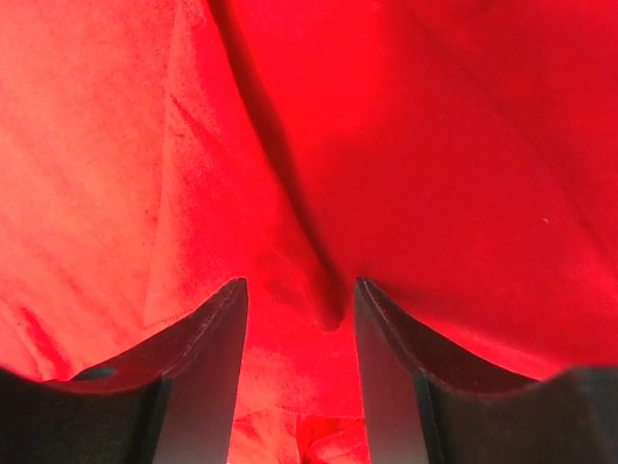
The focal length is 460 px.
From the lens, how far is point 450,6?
111mm

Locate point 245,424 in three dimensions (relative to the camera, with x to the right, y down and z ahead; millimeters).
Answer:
(-33, 99, 235)

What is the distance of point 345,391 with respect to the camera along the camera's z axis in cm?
18.6

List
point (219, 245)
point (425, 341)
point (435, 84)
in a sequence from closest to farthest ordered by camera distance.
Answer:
point (425, 341)
point (435, 84)
point (219, 245)

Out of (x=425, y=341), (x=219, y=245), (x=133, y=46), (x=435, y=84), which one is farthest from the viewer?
(x=219, y=245)

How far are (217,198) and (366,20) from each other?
7.7cm

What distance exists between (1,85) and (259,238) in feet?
0.369

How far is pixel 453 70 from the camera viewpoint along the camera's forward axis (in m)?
0.118

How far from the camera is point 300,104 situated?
13.5 cm

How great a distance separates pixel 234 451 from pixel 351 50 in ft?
0.726

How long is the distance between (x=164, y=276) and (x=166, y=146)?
0.061 m

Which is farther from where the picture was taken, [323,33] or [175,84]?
[175,84]

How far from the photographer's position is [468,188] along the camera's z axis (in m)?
0.133

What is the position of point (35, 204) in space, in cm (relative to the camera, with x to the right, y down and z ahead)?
(-11.8, -1.2, 19.6)

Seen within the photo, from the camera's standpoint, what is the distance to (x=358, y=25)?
119 mm

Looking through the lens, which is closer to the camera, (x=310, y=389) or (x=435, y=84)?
(x=435, y=84)

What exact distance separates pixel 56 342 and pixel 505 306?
227 mm

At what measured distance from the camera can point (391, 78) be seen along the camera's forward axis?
4.87 inches

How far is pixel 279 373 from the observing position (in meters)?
0.193

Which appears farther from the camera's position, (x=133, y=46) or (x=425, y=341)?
(x=133, y=46)

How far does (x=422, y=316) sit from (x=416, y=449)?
0.319 ft

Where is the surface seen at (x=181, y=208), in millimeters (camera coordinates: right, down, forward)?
(-48, -9, 171)

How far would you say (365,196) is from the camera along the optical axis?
14.5 cm
